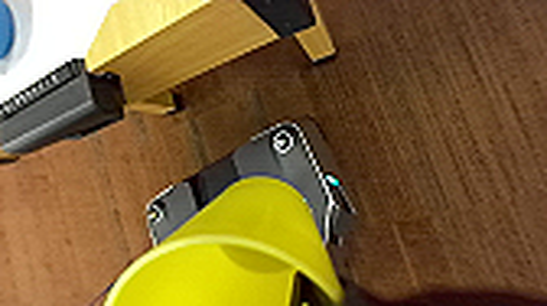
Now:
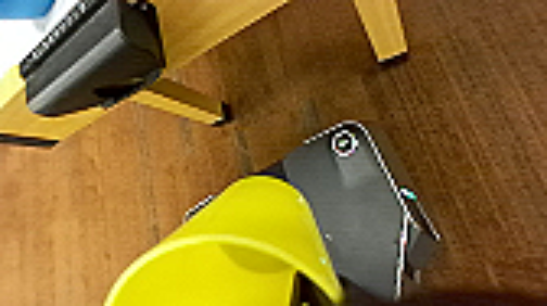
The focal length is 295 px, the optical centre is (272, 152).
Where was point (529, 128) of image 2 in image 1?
[423, 118]
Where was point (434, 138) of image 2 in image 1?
[357, 127]
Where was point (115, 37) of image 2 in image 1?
[88, 107]
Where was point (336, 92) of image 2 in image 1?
[278, 84]
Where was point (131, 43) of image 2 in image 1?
[102, 109]
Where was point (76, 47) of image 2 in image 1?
[50, 109]
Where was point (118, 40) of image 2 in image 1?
[91, 109]
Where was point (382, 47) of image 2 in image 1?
[313, 50]
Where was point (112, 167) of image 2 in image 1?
[62, 155]
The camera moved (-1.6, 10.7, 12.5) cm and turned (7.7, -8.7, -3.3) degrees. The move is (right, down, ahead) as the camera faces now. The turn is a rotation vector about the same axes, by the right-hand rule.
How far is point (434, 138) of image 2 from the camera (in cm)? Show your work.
Match in image 1: (357, 127)
Lens distortion: small
With the camera's turn undone = (357, 127) rotated by (-7.7, 8.7, 3.3) degrees = (408, 173)
Parallax in y = 173 - 138 = 35 px
Pixels from centre = 173 - 152 = 21 px
Depth = (focal length * move down - pixels from centre * move ahead) / parallax = (295 * 10.7 - 21 * 12.5) / 35 = (3156.5 - 262.5) / 35 = 2894 / 35 = 82.7 cm
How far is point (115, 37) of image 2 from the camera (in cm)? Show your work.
Match in image 1: (88, 107)
Lens distortion: small
With the camera's turn undone = (88, 107) rotated by (-7.7, 8.7, 3.3) degrees = (149, 141)
Parallax in y = 141 - 37 = 104 px
Pixels from centre = 141 - 152 = -11 px
Depth = (focal length * move down - pixels from centre * move ahead) / parallax = (295 * 10.7 - (-11) * 12.5) / 104 = (3156.5 - (-137.5)) / 104 = 3294 / 104 = 31.7 cm
